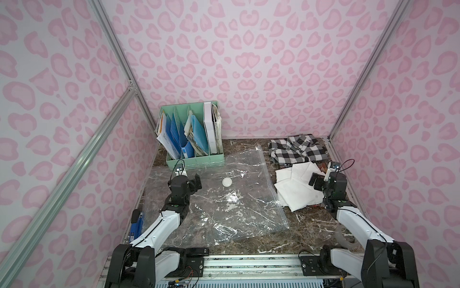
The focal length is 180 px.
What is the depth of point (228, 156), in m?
1.06
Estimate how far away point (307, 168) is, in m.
0.98
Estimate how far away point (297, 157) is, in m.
1.09
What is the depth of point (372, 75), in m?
0.90
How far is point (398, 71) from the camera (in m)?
0.76
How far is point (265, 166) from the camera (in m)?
1.07
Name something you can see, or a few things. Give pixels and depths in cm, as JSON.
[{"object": "black white plaid shirt", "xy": [310, 146], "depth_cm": 114.8}, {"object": "white binder", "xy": [208, 118], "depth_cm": 96.5}]
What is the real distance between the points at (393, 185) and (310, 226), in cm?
40.5
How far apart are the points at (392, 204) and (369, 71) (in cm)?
63.9
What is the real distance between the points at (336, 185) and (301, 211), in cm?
30.0
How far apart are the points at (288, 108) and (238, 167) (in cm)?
47.4
